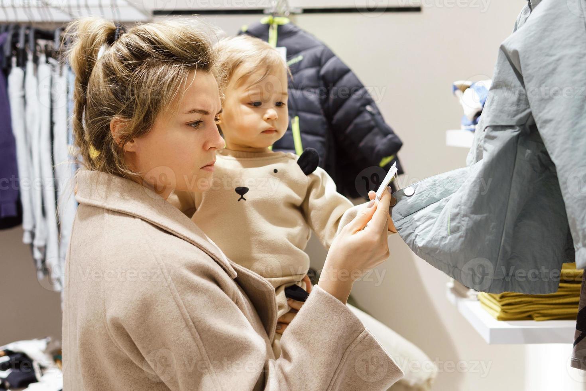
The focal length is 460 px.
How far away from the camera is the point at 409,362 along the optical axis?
4.24 ft

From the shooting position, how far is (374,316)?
2.10 meters

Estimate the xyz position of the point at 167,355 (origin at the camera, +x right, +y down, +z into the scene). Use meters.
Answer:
(-0.19, 0.24, 0.70)

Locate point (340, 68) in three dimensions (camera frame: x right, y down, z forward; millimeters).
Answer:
(179, -477, 1748)

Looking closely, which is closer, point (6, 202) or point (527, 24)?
point (527, 24)

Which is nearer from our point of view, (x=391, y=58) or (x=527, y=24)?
(x=527, y=24)

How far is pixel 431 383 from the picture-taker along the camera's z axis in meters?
1.34

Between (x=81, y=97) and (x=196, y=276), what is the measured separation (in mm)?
419

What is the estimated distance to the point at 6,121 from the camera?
174cm

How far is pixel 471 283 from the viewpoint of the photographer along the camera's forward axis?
2.32 ft

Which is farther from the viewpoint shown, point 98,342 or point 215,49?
point 215,49

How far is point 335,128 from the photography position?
1768 millimetres

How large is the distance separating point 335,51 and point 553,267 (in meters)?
1.53

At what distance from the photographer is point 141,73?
80 cm

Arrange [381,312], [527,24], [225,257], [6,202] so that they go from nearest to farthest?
[527,24] → [225,257] → [6,202] → [381,312]

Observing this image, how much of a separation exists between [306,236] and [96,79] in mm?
583

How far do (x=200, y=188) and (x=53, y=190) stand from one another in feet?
3.96

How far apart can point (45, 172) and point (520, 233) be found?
169cm

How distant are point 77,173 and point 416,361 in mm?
1004

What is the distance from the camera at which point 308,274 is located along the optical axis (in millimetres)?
1307

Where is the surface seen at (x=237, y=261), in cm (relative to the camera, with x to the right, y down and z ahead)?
(-13, 15, 107)

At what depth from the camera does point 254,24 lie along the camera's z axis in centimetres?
181

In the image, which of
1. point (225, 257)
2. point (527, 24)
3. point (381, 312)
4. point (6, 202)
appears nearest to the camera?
point (527, 24)
